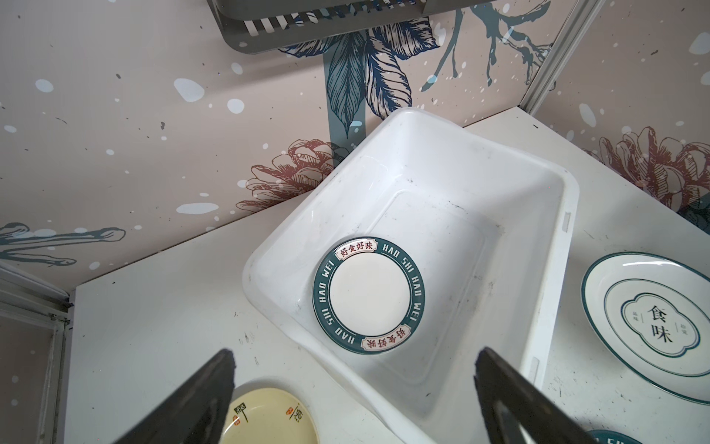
1. How much does the wrist need to advance for the fingertips to be even with the round lettered plate at <368, 284>? No need to be exact.
264 millimeters
2. Determine whether the round lettered plate at <368, 284> is positioned to the right of the gripper in the frame. (yes/no)
Yes
